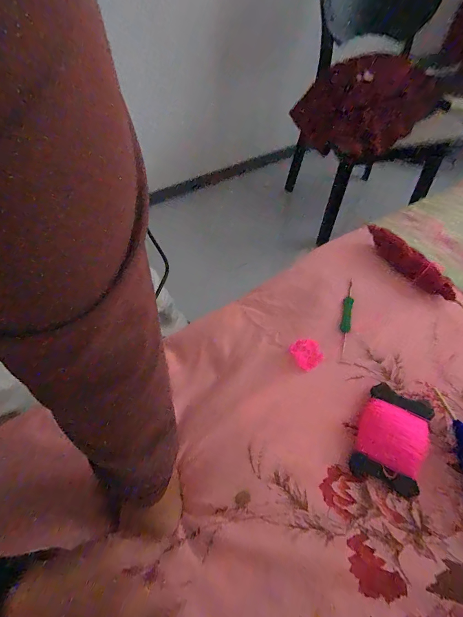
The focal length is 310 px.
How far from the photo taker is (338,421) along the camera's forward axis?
0.44 metres

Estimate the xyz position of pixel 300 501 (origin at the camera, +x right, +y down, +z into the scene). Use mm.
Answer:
(85, 238, 386)

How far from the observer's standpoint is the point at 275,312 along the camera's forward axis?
56.0 cm

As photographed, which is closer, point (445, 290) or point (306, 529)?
point (306, 529)

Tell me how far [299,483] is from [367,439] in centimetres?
10.8

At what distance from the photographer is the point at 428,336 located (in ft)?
1.62

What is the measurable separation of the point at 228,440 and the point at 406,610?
0.25 meters

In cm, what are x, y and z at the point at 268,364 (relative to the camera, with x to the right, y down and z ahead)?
(5.8, 8.7, 49.0)

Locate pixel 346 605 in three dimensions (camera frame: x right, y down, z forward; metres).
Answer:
(0.119, 0.309, 0.326)

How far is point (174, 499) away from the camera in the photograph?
1.289 feet

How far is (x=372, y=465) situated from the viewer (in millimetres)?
405

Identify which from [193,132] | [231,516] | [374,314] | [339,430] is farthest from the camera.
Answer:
[193,132]

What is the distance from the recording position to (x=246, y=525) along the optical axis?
37.3 cm

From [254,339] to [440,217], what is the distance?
48.2 cm

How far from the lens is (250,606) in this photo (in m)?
0.33

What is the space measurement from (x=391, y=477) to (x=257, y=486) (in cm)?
16.9

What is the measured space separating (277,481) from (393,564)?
14.4 cm

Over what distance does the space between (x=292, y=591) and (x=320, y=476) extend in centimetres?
12.1

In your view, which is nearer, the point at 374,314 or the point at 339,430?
the point at 339,430

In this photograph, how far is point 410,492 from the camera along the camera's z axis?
0.38 meters

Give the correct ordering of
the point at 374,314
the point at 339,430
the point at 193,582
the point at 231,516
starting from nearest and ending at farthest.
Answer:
the point at 193,582
the point at 231,516
the point at 339,430
the point at 374,314

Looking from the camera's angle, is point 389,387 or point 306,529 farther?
point 389,387

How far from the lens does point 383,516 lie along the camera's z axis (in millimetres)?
374
